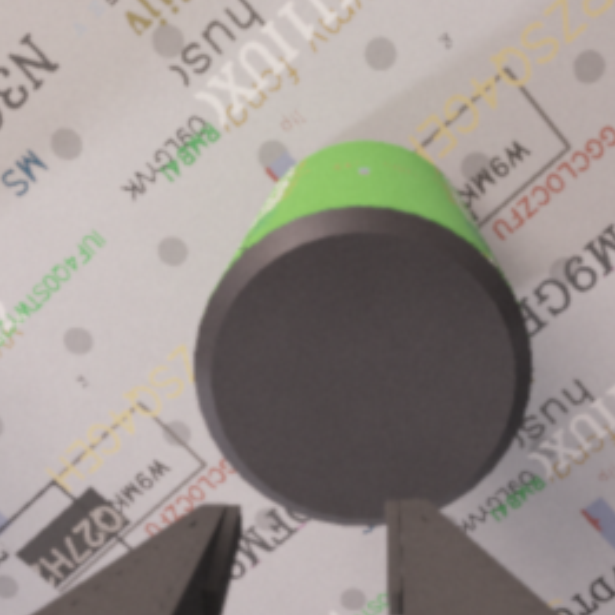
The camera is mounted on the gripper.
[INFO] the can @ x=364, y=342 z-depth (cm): 18.3
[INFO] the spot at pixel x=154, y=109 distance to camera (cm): 29.6
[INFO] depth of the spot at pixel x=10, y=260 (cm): 31.1
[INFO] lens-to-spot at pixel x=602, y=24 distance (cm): 28.2
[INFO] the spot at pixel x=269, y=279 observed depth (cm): 18.1
